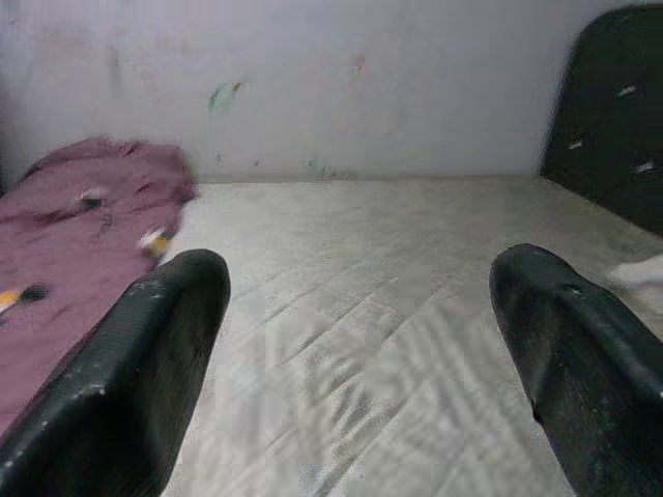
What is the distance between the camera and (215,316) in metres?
0.10

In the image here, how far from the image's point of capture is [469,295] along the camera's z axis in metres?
0.82

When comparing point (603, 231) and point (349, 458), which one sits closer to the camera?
point (349, 458)

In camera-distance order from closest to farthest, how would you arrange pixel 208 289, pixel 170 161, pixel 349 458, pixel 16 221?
pixel 208 289 < pixel 349 458 < pixel 16 221 < pixel 170 161

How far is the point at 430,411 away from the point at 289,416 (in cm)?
19.0

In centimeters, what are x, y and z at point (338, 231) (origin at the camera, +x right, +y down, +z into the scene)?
(1.1, -4.1, 105.8)

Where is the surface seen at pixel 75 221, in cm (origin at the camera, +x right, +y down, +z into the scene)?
(-60.2, -6.3, 97.7)

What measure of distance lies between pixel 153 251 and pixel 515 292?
3.056 ft

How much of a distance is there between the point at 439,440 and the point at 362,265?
44.2 centimetres

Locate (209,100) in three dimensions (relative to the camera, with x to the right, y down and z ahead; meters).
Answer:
(-0.372, -0.441, 1.260)

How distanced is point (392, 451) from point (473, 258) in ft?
1.83

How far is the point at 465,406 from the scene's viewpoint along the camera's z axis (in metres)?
0.58

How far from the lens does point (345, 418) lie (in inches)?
21.87

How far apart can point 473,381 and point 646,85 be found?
0.97 metres

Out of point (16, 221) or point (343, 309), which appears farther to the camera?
point (16, 221)

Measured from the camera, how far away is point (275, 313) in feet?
2.47

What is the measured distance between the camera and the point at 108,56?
1166 millimetres

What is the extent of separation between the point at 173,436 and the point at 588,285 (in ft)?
0.26

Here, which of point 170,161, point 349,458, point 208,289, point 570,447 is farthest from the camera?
point 170,161

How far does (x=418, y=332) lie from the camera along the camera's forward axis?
72.0cm

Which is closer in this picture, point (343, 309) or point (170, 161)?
point (343, 309)

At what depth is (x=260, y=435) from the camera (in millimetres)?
527

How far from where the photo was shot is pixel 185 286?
7.9cm
